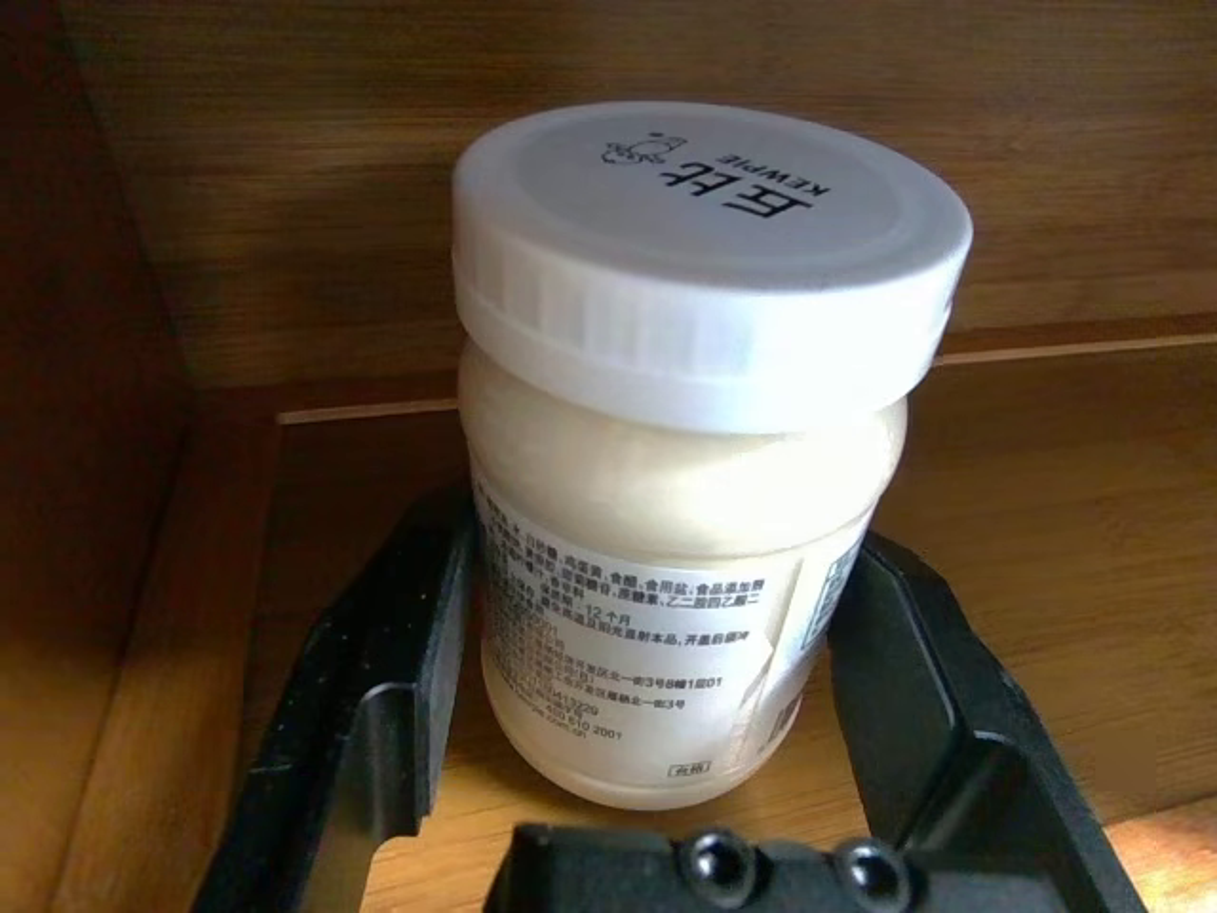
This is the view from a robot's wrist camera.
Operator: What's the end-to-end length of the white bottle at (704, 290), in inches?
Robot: 3.5 in
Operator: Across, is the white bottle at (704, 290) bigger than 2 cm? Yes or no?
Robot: yes
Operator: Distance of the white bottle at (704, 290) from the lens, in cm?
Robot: 5.8 cm
